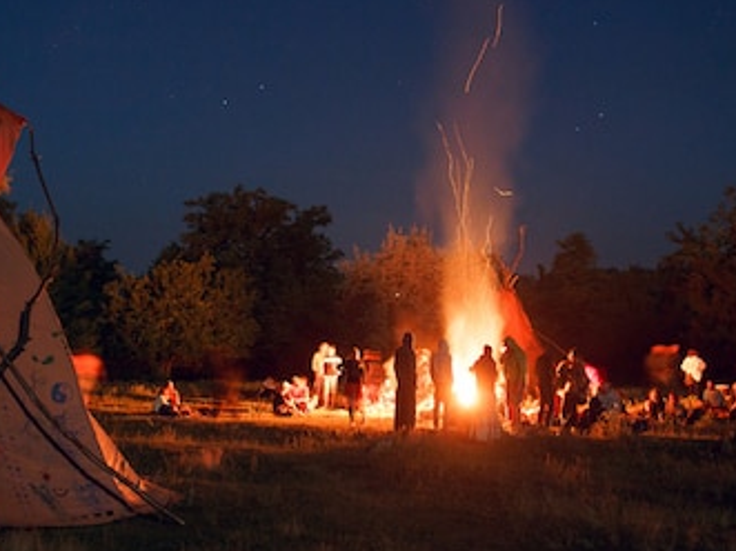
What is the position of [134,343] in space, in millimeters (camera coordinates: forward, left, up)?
(41631, 10222, -2973)

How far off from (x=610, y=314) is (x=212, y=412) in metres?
35.5

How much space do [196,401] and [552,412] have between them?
12.5 meters

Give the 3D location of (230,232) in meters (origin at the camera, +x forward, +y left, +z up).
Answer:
(52.66, 7.63, 2.39)

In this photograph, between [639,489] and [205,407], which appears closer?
[639,489]

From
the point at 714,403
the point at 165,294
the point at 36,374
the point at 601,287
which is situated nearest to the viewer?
the point at 36,374

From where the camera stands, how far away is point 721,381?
48.9 meters

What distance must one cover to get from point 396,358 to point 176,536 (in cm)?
1193

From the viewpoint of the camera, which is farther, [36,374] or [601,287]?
[601,287]

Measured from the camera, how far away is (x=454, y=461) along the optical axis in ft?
51.1

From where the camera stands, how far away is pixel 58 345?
10.1 meters

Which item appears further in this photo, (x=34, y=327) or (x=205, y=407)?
(x=205, y=407)

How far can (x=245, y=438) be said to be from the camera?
19282 millimetres

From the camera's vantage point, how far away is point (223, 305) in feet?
142

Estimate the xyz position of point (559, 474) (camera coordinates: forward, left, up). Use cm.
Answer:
(1456, -274, -287)

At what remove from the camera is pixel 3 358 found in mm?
9198

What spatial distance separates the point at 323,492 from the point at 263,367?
38.7 metres

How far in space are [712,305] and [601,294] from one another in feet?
36.9

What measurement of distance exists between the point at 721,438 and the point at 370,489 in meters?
8.72

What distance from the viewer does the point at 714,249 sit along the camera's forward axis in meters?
49.8

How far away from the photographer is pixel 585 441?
761 inches

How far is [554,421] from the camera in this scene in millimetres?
24174

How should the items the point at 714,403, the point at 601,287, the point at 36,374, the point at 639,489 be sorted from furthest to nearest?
1. the point at 601,287
2. the point at 714,403
3. the point at 639,489
4. the point at 36,374
